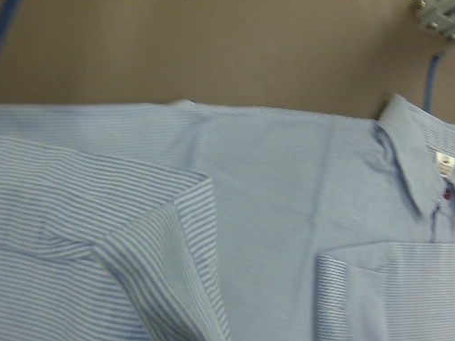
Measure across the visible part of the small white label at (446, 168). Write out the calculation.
True size ~ 2.4 cm
Edge pixels: (446, 154), (446, 177)
Size in the image = 177 - 154 = 23 px
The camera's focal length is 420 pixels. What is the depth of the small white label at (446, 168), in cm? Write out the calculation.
Depth = focal length * true size / size in the image = 420 * 2.4 / 23 = 43.8 cm
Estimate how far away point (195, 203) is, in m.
0.301
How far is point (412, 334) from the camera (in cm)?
38.1
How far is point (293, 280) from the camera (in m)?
0.338
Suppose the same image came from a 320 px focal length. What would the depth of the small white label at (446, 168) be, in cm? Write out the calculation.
Depth = focal length * true size / size in the image = 320 * 2.4 / 23 = 33.4 cm
